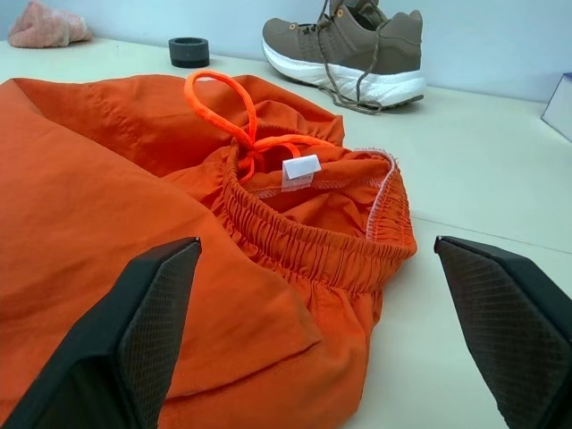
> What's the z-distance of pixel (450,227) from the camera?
24.9cm
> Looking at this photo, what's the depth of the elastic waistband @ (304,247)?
16.9cm
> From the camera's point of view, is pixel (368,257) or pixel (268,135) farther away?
pixel (268,135)
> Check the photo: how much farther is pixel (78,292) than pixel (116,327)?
6.2cm
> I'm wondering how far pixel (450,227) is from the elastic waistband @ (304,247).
13.6cm
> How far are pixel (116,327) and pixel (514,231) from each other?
27.1cm
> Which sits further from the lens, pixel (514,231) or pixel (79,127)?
pixel (514,231)
